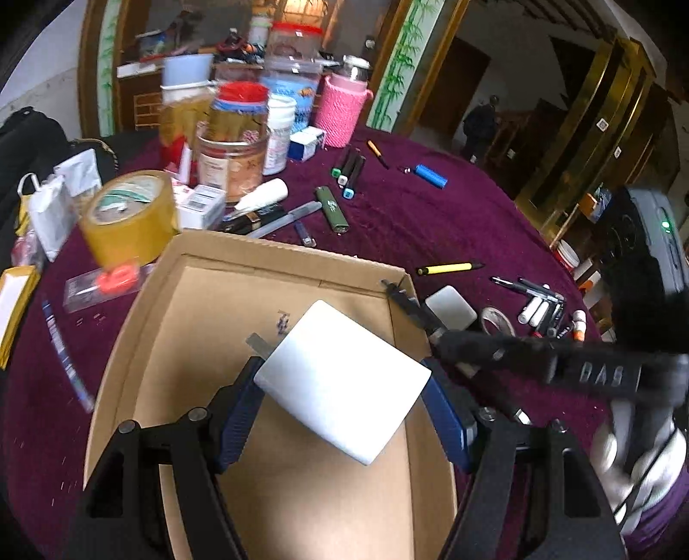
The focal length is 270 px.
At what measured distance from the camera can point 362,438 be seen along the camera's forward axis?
0.08 meters

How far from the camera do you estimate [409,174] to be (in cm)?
47.1

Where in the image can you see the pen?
[403,297]

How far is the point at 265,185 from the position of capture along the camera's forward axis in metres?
0.28

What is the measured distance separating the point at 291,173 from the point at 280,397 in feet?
1.12

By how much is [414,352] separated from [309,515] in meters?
0.14

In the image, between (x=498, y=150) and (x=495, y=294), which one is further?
(x=498, y=150)

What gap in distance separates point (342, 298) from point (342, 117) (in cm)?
36.1

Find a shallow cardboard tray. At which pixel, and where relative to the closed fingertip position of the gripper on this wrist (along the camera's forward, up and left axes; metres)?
(280, 254), offset (0.079, 0.063, 0.050)

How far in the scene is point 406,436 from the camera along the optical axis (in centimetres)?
16.6

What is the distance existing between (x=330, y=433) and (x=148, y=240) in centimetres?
22.2

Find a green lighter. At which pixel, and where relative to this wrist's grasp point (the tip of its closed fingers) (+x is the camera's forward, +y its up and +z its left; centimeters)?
(332, 209), offset (17.3, 13.0, 1.2)

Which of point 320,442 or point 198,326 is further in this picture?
point 198,326

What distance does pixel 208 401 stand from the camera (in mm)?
147

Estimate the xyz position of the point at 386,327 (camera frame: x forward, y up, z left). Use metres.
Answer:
(0.229, -0.033, -0.038)

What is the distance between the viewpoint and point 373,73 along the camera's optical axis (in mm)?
880

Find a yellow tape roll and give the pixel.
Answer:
(129, 211)

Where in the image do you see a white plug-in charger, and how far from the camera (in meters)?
(345,375), 0.095 meters

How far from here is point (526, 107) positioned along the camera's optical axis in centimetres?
286.5

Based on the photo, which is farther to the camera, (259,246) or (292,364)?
(259,246)

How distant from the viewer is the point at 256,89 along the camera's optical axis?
0.20 meters

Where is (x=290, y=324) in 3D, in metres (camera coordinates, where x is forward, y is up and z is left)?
(0.203, -0.027, 0.041)
